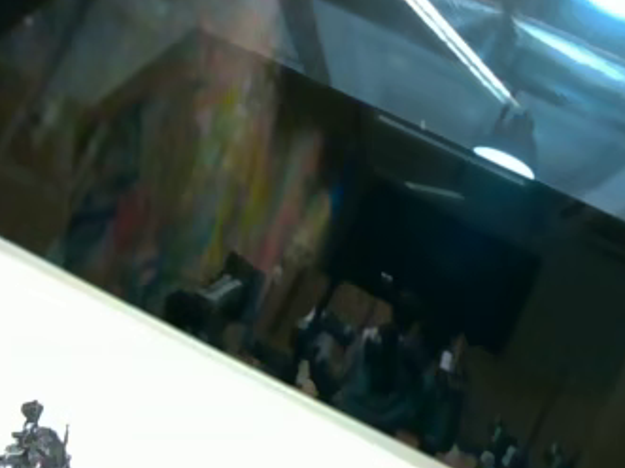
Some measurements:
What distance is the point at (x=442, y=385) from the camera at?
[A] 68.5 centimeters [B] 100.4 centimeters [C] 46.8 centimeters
B
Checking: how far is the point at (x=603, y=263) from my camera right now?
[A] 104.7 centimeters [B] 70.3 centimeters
A
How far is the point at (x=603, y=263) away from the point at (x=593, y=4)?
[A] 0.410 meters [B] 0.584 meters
B
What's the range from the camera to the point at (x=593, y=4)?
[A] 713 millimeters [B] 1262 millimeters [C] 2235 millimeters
B
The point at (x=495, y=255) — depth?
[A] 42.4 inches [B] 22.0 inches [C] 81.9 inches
A
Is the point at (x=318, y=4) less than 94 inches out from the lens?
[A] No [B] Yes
B
